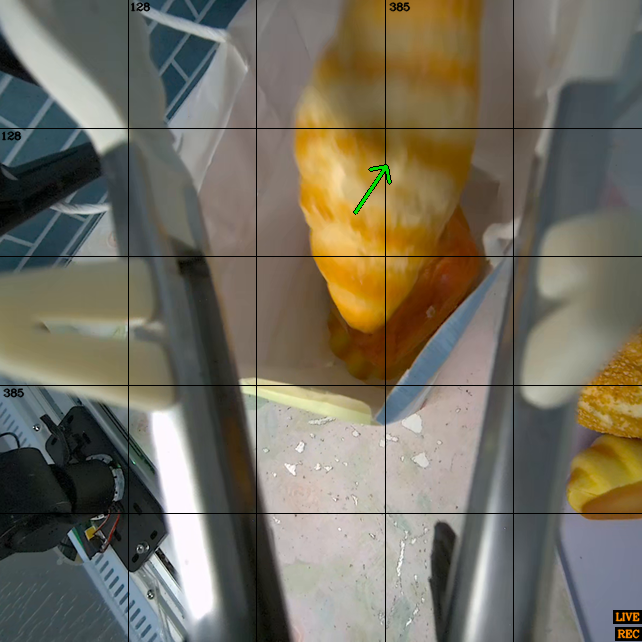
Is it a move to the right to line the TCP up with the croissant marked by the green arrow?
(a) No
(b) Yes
b
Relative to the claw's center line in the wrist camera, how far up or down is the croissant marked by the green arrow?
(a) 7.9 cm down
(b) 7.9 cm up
b
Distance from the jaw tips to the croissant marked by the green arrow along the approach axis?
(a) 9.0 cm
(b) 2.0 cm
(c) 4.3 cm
a
